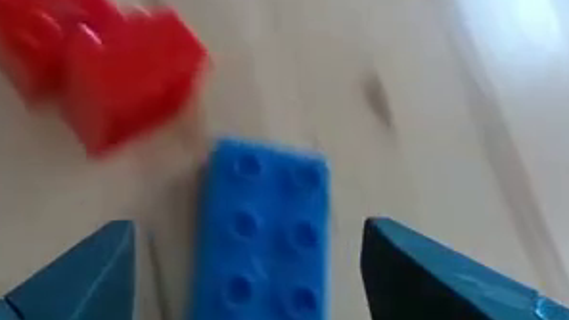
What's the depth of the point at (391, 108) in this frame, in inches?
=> 8.3
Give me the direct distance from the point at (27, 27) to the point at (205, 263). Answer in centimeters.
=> 7.5
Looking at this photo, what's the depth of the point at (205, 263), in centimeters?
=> 15.4
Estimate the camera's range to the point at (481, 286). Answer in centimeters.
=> 8.5
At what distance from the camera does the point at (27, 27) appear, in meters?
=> 0.151
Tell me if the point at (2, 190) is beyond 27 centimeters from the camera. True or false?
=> false
